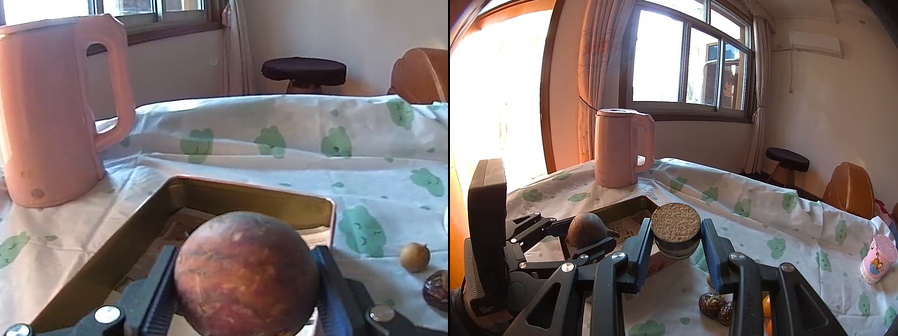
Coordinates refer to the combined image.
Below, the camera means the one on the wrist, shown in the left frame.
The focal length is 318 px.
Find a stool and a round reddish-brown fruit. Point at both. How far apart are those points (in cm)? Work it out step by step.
Stool: at (302, 73), depth ~ 196.1 cm
Round reddish-brown fruit: at (247, 279), depth ~ 8.3 cm
Gap across the image ~ 77.3 cm
Depth gap = 196.1 - 8.3 = 187.8 cm
Total distance = sqrt(gap across the image**2 + depth gap**2) = sqrt(77.3**2 + 187.8**2) = 203.1 cm
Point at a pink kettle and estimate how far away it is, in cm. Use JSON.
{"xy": [51, 108], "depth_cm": 29.9}
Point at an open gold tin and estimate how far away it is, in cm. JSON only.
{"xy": [201, 202], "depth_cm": 29.1}
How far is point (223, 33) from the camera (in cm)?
221.9
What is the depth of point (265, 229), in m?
0.095
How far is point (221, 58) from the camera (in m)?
2.267
